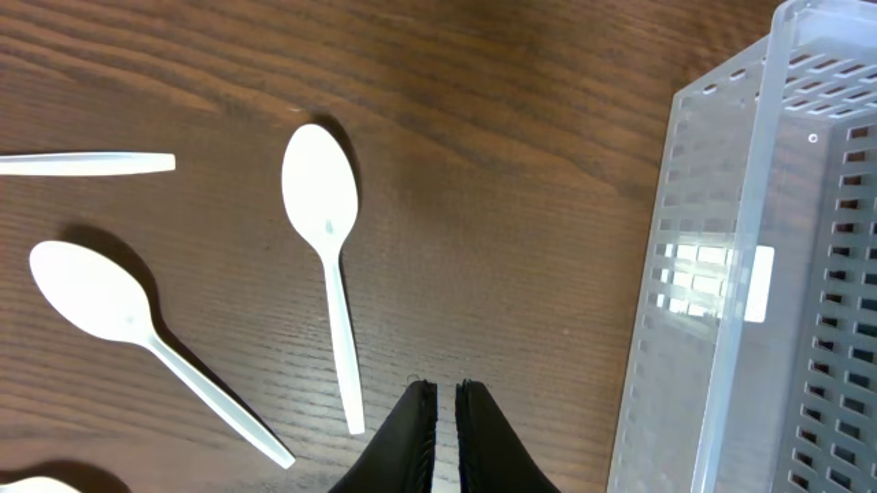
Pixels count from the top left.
Determine the lateral and vertical displacement of the end effector required to align it with the container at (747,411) in the gripper's own frame. Answer in a sentence. -> Go 186 millimeters right and 135 millimeters down.
The white spoon at (92,292), relative to the gripper: left side or right side? Tell me briefly. -> The white spoon at (92,292)? left.
How far past the fingertips, in the pointing direction, is the container? Tell me briefly. -> Roughly 126 millimeters ahead of the tips.
Still short of the white handle at (339,317) after the jaws advance 260 millimeters straight ahead? (Y/N) -> N
how far forward must the claw go to be level with the white spoon at (92,292)
Tell me briefly. -> Approx. 119 millimeters.
Is the white handle at (339,317) within 37 millimeters of the gripper's line of approach? (Y/N) -> N
